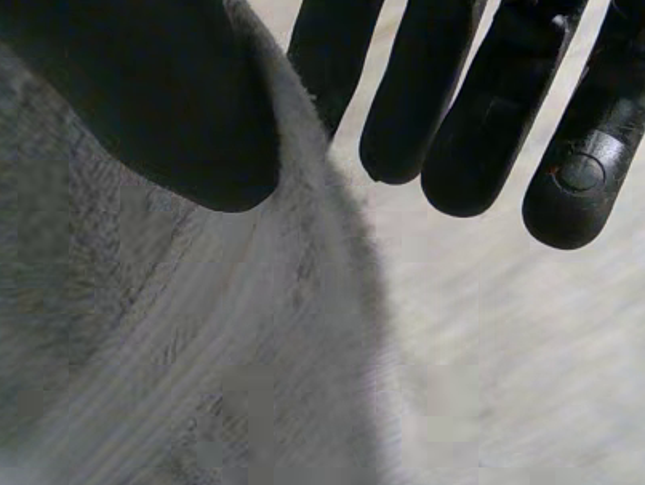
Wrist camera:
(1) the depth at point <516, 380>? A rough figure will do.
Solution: 58 cm
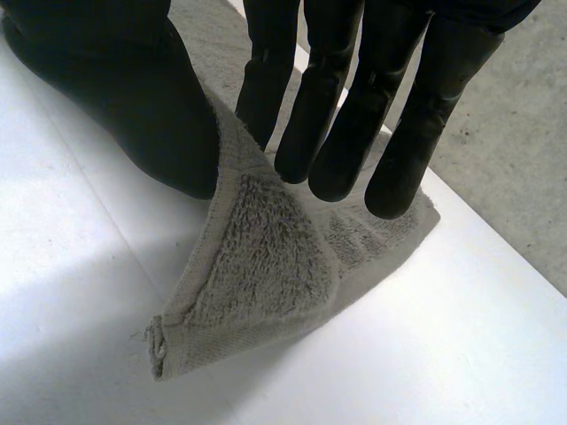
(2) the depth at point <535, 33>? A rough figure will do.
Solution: 48 cm
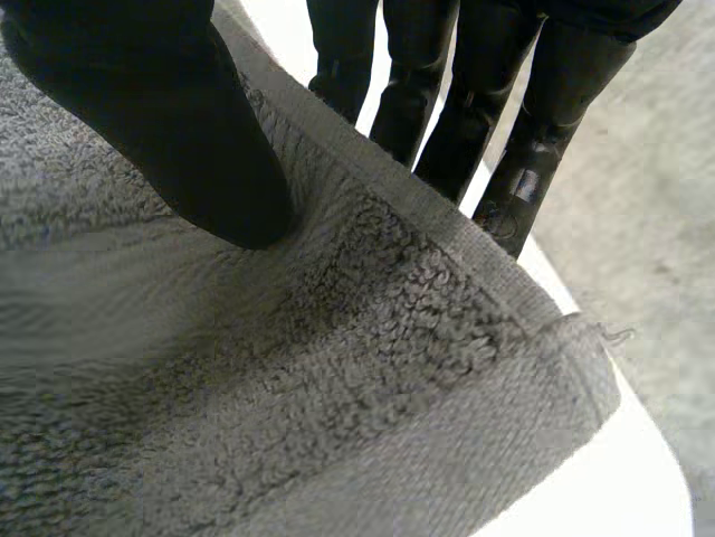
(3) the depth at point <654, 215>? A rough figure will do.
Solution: 51 cm
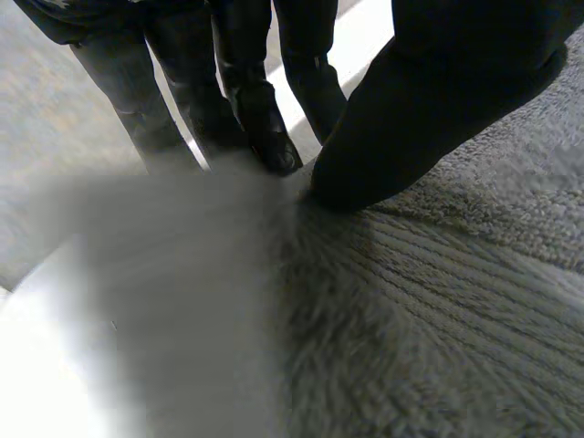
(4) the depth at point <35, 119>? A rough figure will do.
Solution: 54 cm
